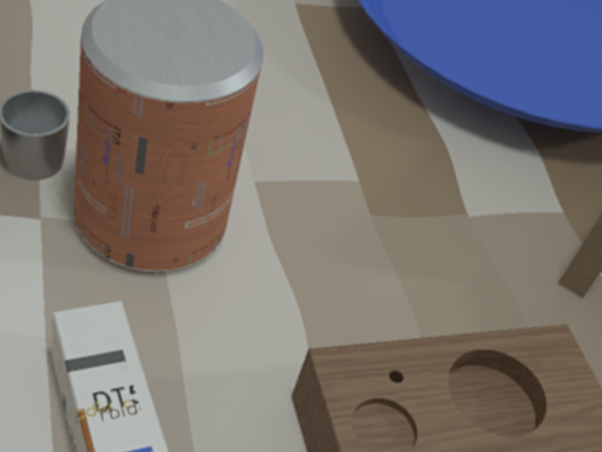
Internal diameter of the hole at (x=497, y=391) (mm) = 41
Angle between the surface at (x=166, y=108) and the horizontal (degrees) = 90
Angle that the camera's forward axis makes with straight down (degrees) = 44
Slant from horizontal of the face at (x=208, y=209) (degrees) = 90
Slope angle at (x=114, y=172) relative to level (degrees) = 90
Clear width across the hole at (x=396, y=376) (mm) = 6
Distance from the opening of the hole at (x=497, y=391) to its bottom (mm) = 12
